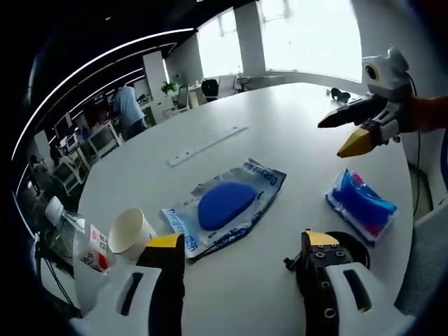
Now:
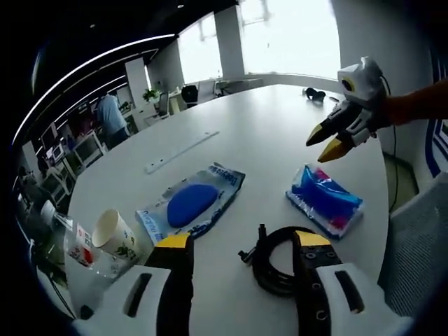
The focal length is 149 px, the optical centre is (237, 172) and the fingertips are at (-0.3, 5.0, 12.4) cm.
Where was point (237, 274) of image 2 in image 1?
[279, 281]
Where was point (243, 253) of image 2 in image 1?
[289, 260]
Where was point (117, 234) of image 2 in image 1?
[142, 239]
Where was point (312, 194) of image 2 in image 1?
[351, 199]
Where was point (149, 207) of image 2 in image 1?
[176, 205]
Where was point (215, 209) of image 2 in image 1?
[255, 211]
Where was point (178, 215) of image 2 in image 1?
[211, 216]
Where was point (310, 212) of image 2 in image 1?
[349, 218]
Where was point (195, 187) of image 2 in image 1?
[230, 186]
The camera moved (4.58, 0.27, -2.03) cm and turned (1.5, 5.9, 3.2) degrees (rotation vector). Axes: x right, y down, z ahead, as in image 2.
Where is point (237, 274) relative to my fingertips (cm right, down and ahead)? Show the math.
In image 1: (279, 281)
Lens distortion: too large to triangulate
Estimated depth ≈ 16.7 cm
Right of the camera ≈ 0.0 cm
Down from the camera ≈ 13.9 cm
From the fingertips = (right, down, depth) - fingertips = (0.0, 13.9, 16.7) - (-0.3, 5.0, 12.4) = (0.3, 8.9, 4.3) cm
Would the fingertips close on that exact spot? no
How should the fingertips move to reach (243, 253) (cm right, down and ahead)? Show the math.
In image 1: (289, 260)
Lens distortion: too large to triangulate
Estimated depth ≈ 17.7 cm
Right of the camera ≈ 0.8 cm
Down from the camera ≈ 10.8 cm
From the fingertips = (right, down, depth) - fingertips = (0.8, 10.8, 17.7) - (-0.3, 5.0, 12.4) = (1.1, 5.8, 5.3) cm
Would the fingertips close on that exact spot? no
